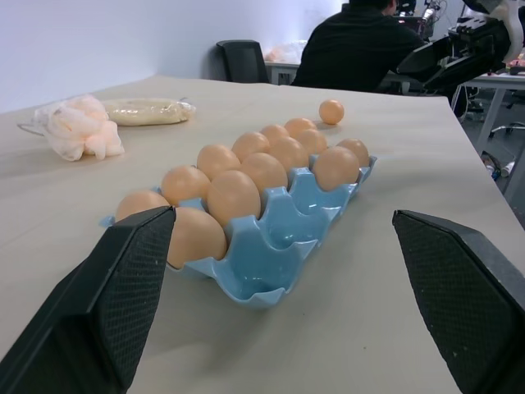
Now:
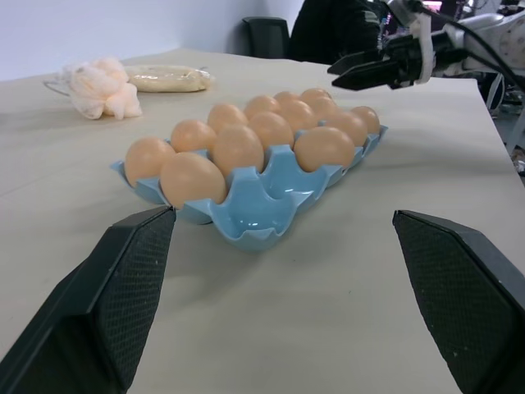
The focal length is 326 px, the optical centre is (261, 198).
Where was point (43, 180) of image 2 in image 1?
[24, 236]
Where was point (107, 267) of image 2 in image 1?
on the gripper
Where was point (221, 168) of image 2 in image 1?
[219, 219]
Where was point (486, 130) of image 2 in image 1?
[466, 149]
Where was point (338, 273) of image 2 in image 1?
[350, 325]
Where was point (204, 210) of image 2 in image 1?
[207, 272]
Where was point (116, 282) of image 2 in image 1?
on the gripper
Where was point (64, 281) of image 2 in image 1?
on the gripper
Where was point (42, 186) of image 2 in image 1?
[23, 244]
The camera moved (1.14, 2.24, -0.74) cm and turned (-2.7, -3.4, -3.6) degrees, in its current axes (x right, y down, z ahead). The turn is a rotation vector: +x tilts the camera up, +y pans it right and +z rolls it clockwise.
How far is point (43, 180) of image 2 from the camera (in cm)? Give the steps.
Match in image 1: (24, 236)
Lens distortion: small
Corrected for the turn = (24, 236) rotated by (2.7, 3.4, 3.6) degrees = (52, 206)
Shift in y = 206 - 180 = 26 px
Pixels from centre = 206 - 198 = 8 px
Depth = (focal length × move down - pixels from centre × move ahead) / shift = (326 × 2.24 - 8 × (-0.74)) / 26 = (730.24 - (-5.92)) / 26 = 736.16 / 26 = 28.3 cm
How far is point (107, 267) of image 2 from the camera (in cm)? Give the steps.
Match in image 1: it moves with the camera, so can't triangulate
Depth ≈ 6.5 cm
